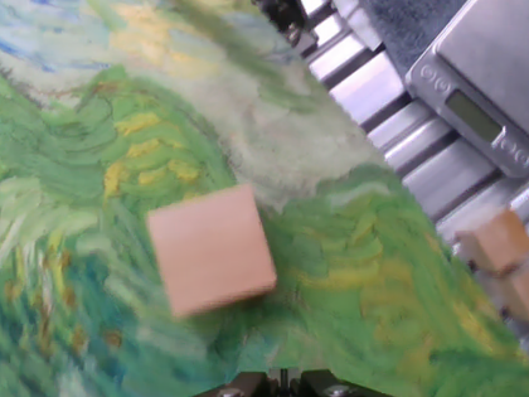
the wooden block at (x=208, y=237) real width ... 60 mm
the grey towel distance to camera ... 382 mm
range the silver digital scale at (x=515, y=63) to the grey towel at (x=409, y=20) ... 75 mm
